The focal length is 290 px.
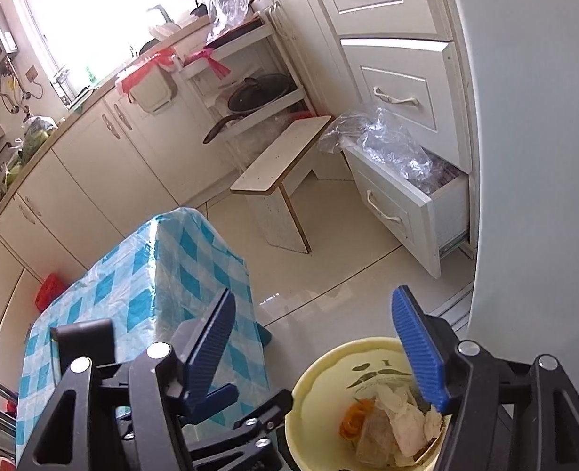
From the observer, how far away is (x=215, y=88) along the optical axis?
3.313 feet

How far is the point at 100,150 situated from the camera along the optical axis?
3.563 feet

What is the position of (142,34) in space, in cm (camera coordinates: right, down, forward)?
(-87.8, -112.4, 120.3)

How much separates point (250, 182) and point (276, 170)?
0.08 m

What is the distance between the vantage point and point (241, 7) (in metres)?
0.73

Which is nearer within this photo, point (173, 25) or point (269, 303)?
point (269, 303)

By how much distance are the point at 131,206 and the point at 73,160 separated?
389 millimetres

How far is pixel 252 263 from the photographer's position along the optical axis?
96.8 cm

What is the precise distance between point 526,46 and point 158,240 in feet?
1.65

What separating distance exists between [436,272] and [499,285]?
341 millimetres

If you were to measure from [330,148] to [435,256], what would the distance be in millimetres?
320

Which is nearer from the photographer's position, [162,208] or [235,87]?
[235,87]

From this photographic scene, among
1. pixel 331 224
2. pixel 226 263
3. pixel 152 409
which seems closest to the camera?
pixel 152 409

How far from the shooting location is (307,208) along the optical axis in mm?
1029

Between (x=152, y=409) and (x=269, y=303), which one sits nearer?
(x=152, y=409)

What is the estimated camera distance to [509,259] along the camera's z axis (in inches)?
7.11

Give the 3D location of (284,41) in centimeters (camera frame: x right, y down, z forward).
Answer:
(-3.3, -67.5, 85.0)

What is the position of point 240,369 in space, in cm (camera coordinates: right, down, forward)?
(-8.4, 22.0, 43.6)

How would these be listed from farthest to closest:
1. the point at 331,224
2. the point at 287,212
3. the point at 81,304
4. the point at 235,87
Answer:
the point at 235,87
the point at 331,224
the point at 287,212
the point at 81,304

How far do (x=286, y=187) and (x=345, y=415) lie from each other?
61.9 centimetres

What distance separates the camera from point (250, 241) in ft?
3.46

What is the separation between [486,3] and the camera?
0.08 meters

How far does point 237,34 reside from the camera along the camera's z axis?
0.80 m
